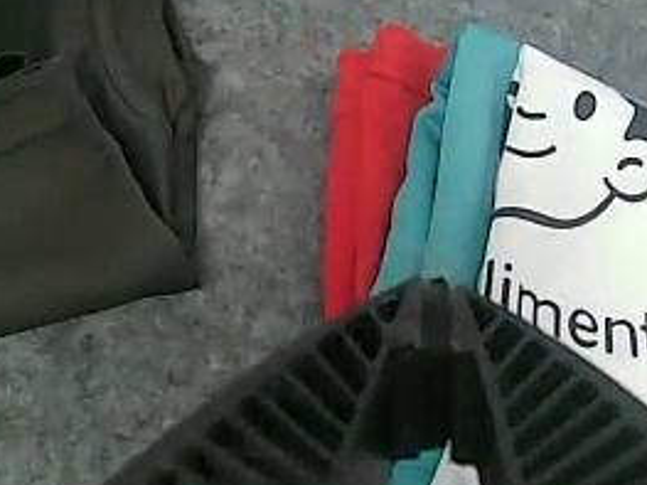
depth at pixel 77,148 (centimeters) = 36.5
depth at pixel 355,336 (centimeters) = 12.7
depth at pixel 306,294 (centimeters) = 37.7
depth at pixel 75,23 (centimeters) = 37.2
